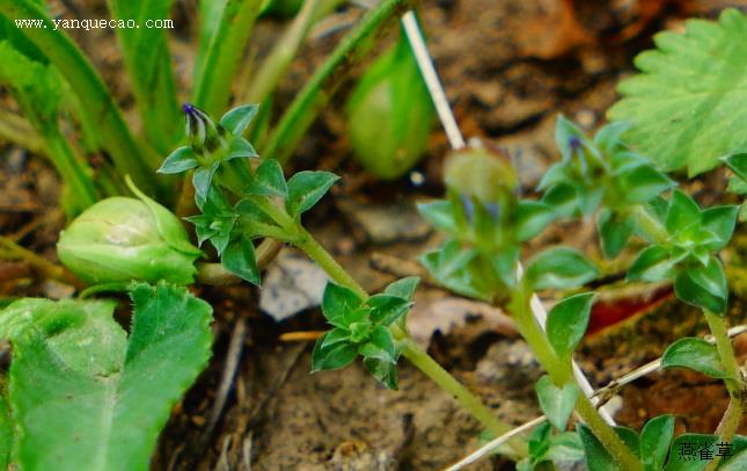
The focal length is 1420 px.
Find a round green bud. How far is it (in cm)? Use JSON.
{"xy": [127, 244], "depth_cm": 15.2}
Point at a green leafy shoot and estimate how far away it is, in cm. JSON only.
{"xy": [363, 330], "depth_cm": 13.4}
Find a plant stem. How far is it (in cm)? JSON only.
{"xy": [731, 382], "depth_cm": 13.3}
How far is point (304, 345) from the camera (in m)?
0.168
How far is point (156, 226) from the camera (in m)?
0.153
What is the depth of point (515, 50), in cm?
20.6
